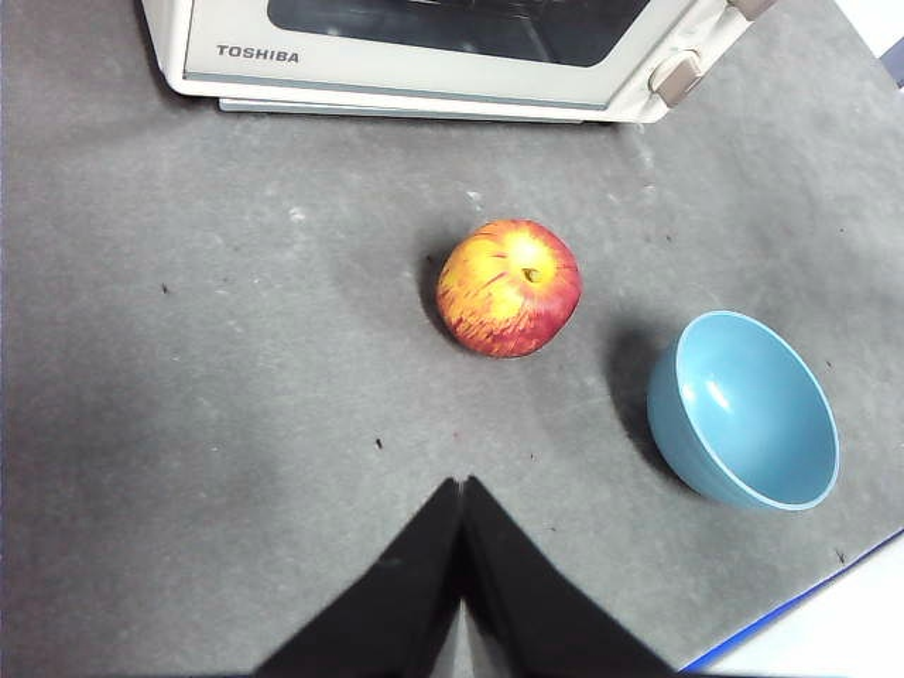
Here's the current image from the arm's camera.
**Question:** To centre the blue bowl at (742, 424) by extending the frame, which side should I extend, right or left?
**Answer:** right

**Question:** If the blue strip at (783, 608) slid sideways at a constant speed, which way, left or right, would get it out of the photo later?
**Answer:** left

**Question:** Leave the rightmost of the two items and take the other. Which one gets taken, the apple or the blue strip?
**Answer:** the apple

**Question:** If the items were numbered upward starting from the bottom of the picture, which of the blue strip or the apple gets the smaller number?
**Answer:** the blue strip

